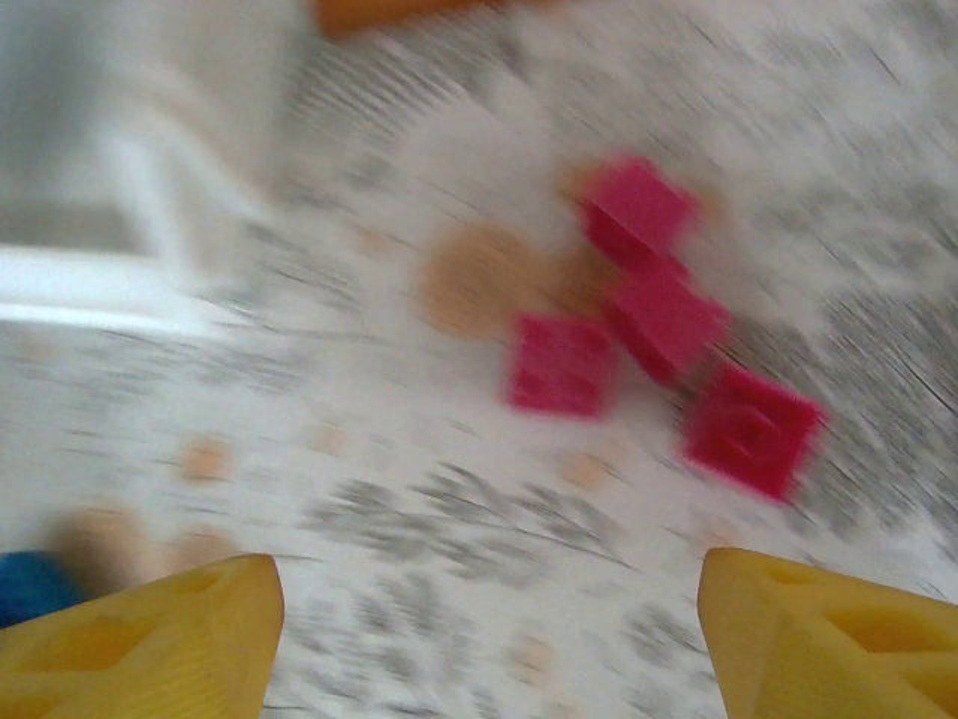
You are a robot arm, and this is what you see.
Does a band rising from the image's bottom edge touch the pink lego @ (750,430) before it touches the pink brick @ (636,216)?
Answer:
yes
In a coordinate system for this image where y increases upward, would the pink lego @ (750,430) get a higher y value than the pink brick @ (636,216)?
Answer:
no
